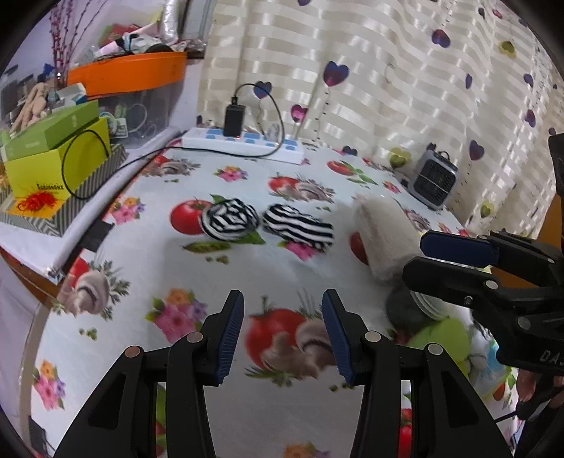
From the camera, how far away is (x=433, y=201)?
0.45m

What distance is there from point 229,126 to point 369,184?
0.33 metres

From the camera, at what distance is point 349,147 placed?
539mm

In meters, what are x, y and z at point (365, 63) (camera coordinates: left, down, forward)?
(-0.189, -0.396, 0.340)

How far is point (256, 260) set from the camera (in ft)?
0.79

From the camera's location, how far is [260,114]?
1.558ft

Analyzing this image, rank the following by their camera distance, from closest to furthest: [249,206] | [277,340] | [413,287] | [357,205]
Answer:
[413,287], [277,340], [249,206], [357,205]

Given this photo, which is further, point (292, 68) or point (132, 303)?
point (292, 68)

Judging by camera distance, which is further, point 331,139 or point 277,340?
point 331,139

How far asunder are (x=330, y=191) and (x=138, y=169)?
0.37m

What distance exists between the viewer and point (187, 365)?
0.201 feet

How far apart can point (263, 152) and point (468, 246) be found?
39.1 cm

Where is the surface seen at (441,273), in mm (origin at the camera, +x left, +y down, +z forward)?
(-78, 17, 84)

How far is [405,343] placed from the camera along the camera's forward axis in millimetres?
198

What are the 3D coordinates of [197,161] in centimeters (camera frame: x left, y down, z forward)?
(15.4, -14.3, 36.2)

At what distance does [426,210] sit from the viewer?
45.2cm

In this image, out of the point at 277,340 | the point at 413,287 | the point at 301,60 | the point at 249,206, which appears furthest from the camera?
the point at 301,60

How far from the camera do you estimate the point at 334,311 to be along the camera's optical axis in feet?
0.33

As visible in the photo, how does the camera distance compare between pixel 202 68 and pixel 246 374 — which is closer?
pixel 246 374

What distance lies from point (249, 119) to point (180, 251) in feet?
1.35

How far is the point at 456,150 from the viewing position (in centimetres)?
48.5

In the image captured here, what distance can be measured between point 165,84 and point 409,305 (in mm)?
565

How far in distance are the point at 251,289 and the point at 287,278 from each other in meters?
0.04
